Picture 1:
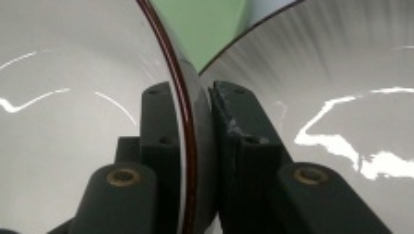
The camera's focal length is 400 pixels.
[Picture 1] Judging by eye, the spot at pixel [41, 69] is 6.3 inches from the camera.
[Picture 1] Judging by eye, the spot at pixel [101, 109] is 6.1 inches from the camera.
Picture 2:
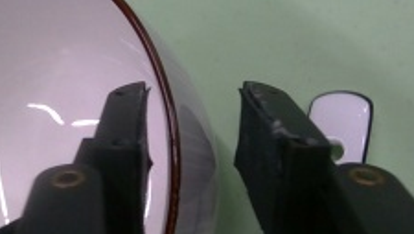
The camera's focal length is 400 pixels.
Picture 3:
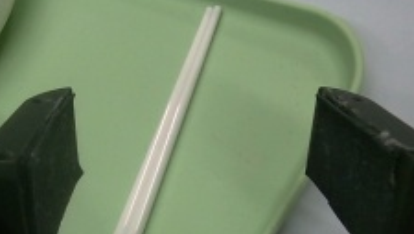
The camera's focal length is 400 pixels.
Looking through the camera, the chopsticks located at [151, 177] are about 6.7 inches away.
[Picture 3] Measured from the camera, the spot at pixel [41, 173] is 3.0 inches away.
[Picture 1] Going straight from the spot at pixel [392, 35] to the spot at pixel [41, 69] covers 5.3 inches.
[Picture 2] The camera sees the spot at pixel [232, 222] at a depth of 5.1 inches.
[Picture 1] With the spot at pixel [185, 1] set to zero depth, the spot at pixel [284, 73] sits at -2.0 inches.
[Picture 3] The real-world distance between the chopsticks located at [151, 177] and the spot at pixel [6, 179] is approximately 4.0 inches.
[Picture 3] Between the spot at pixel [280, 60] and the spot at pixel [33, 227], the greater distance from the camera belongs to the spot at pixel [280, 60].
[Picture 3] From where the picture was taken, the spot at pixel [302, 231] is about 5.6 inches away.
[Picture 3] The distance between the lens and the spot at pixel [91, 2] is 9.6 inches.
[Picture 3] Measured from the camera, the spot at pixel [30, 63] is 9.3 inches away.
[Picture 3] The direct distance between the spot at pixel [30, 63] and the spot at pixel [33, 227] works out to 7.4 inches.
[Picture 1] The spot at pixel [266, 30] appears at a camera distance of 6.4 inches.
